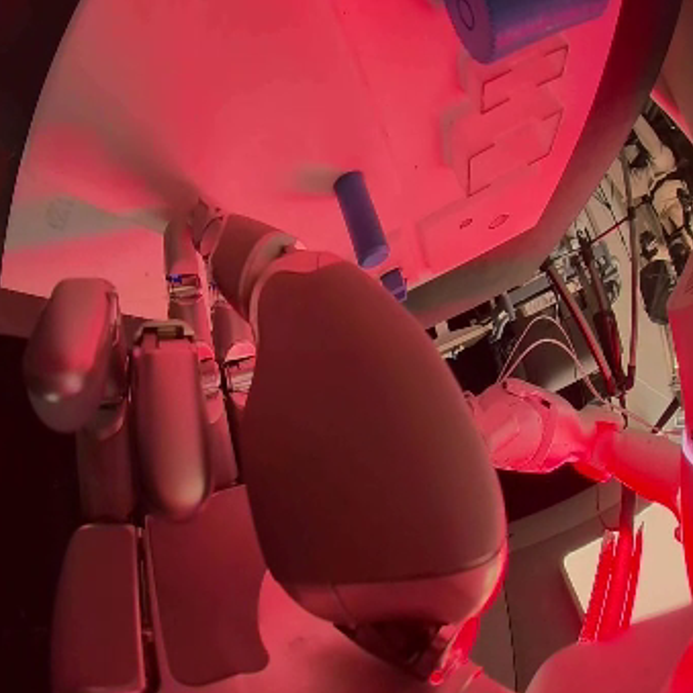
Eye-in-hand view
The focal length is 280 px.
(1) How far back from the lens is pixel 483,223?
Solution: About 243 mm
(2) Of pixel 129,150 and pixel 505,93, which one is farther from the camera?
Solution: Pixel 505,93
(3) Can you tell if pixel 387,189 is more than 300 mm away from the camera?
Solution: Nope
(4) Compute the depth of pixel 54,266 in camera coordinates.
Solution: About 96 mm
